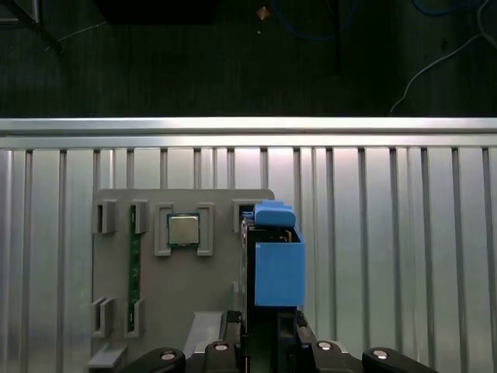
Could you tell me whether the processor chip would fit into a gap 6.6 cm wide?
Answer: Yes
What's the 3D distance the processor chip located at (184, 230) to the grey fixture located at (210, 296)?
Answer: The vector from the processor chip to the grey fixture has a length of 8.2 cm.
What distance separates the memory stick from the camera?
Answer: From where the picture was taken, the memory stick is about 33.4 cm away.
